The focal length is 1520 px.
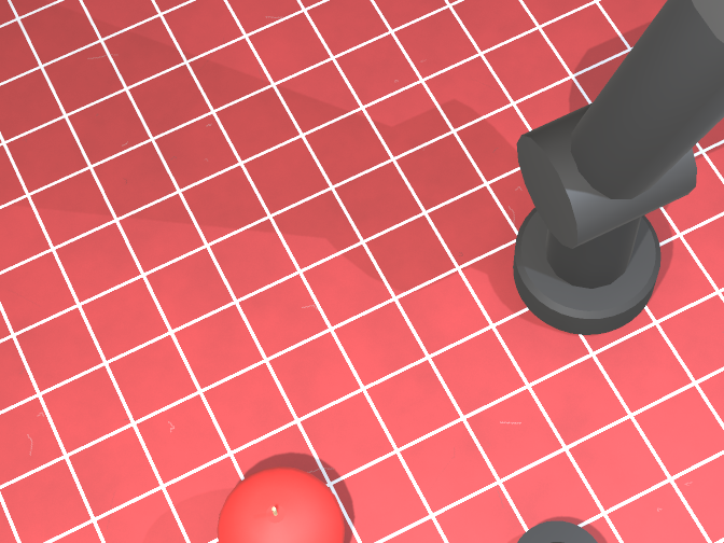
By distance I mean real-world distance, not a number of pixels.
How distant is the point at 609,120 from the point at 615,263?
0.204m

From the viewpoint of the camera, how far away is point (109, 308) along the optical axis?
1.065m

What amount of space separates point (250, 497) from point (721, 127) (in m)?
0.446

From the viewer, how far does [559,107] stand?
1120 millimetres

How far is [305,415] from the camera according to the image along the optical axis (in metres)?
1.025

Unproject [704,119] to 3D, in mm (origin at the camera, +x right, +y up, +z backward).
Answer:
(166, 74, -738)

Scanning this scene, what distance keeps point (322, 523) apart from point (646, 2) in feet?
1.603

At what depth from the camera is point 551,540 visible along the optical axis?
0.961 m

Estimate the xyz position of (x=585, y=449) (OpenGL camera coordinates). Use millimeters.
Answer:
(148, -118, -1006)

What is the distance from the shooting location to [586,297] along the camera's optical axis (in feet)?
3.328

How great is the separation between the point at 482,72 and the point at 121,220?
0.289 m

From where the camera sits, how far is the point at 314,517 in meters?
0.923

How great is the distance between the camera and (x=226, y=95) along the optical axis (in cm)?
113.7

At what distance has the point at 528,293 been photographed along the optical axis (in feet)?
3.374

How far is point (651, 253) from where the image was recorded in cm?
102.6

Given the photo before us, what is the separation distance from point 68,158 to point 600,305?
0.405 metres

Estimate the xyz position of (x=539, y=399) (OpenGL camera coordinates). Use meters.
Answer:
(0.119, -0.086, -1.022)

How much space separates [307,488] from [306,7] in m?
0.411
